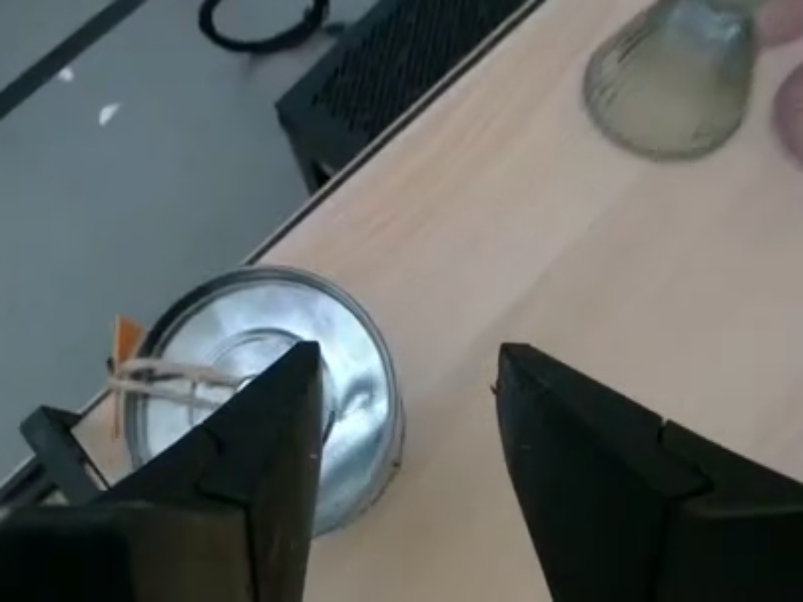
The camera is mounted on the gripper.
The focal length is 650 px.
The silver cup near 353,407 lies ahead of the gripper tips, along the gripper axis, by 1.9 inches.
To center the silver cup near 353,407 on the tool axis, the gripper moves 0.3 inches to the left and 1.7 inches down.
